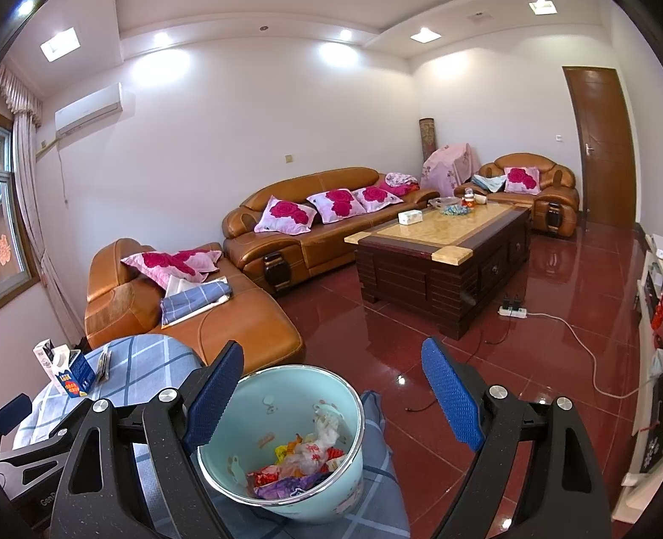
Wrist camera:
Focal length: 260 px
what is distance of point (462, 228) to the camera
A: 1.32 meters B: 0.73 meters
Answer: A: 1.32 meters
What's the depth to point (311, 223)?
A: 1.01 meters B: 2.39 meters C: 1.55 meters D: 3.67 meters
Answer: B: 2.39 meters
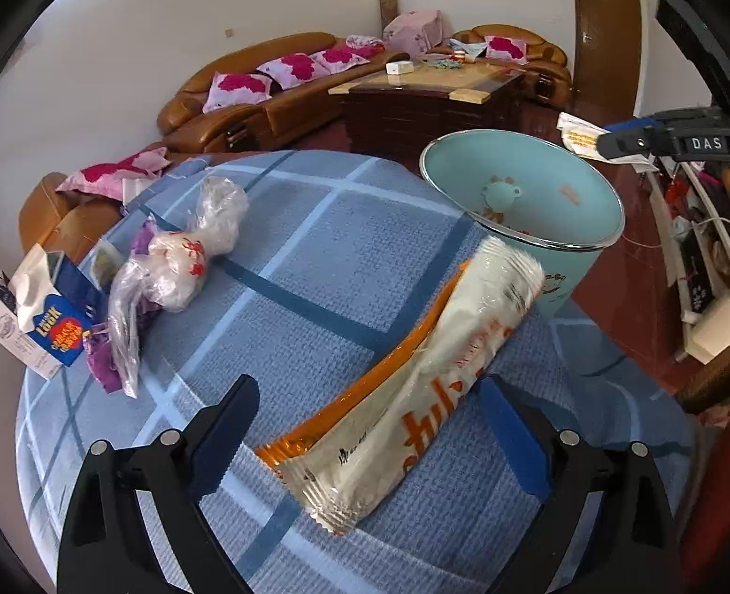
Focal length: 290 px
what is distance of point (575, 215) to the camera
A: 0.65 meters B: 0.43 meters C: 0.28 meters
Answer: C: 0.28 meters
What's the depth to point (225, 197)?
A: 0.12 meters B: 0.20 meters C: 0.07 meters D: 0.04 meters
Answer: B: 0.20 meters
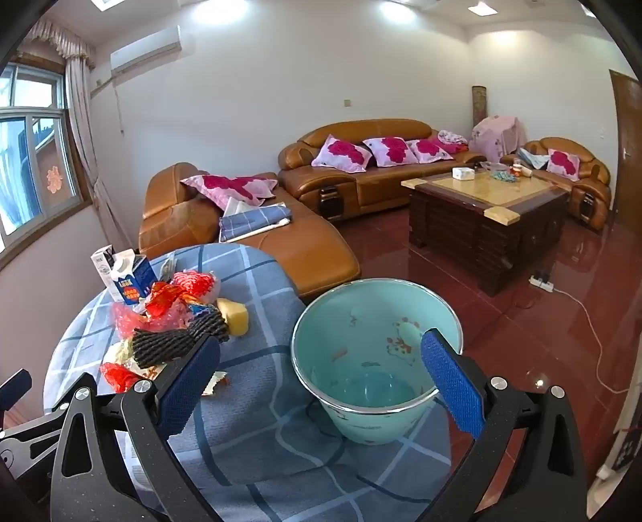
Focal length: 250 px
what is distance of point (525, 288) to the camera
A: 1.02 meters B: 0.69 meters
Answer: A: 1.02 meters
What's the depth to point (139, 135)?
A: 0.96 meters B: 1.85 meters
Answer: B: 1.85 meters
